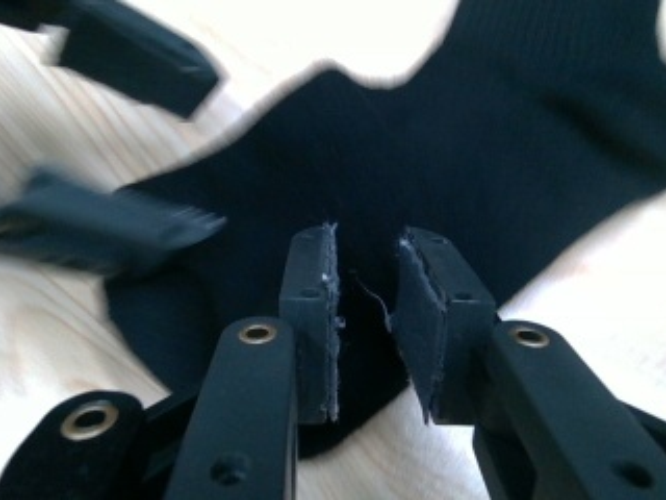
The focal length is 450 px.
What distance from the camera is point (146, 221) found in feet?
0.31

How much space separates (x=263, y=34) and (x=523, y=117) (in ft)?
0.36

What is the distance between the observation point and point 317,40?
186 millimetres

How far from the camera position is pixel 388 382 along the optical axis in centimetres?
10.2

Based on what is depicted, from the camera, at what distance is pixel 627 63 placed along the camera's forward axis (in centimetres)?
16.8

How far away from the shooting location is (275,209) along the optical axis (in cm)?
13.3

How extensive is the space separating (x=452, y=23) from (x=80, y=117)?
14.8 centimetres

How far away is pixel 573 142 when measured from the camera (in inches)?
5.81

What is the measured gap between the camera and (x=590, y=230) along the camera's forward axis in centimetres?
13.2

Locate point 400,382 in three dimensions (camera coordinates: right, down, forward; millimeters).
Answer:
(15, 30, 102)

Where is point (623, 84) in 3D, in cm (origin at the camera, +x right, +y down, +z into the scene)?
(10.4, -6.0, 16.2)

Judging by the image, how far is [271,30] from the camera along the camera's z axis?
18.9 cm

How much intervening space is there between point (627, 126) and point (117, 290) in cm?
16.7

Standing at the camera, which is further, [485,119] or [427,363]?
[485,119]

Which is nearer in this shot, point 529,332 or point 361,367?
point 529,332

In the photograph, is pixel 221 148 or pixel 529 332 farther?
pixel 221 148

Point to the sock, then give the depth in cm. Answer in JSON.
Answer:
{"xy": [517, 136], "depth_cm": 14.9}

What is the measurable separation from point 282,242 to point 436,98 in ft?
0.26
